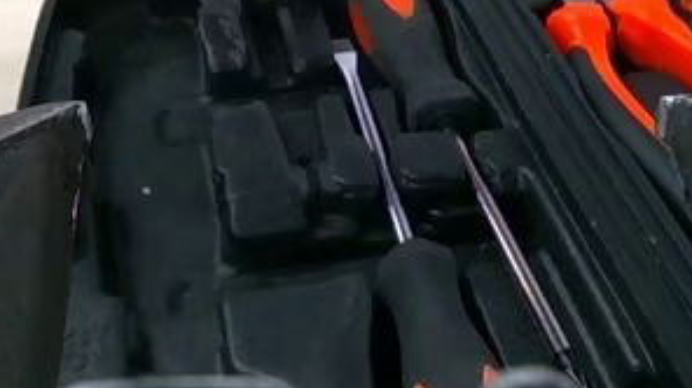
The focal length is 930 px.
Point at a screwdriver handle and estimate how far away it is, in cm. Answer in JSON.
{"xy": [396, 26], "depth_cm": 30.0}
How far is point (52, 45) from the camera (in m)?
0.301
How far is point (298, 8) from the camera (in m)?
0.329
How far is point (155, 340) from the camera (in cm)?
22.1
